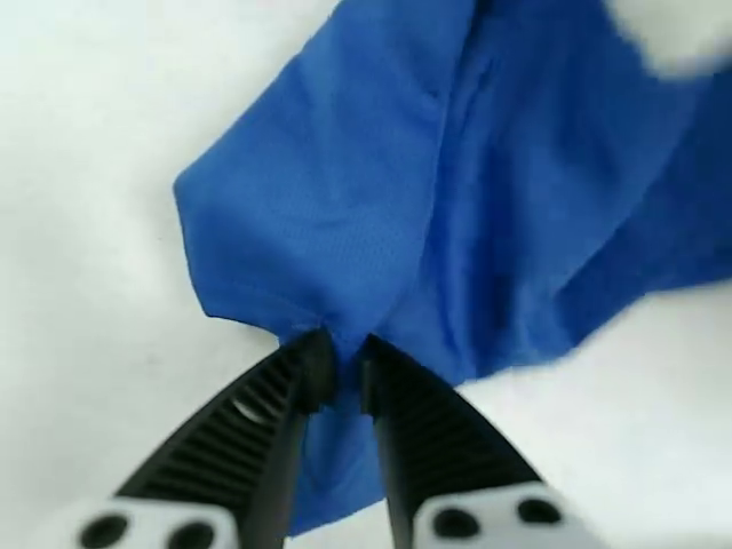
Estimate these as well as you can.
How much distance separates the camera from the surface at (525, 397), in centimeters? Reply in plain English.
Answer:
The z-distance from the camera to the surface at (525, 397) is 19.4 centimeters.
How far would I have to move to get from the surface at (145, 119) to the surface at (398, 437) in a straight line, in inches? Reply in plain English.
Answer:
Going straight from the surface at (145, 119) to the surface at (398, 437) covers 5.5 inches.
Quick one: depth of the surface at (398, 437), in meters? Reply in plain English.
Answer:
The surface at (398, 437) sits 0.097 meters from the camera.
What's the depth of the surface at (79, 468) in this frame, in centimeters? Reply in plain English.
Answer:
The estimated depth of the surface at (79, 468) from the camera is 22.9 centimeters.
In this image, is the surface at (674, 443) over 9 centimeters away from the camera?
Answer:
yep
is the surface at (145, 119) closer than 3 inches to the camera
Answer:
nope
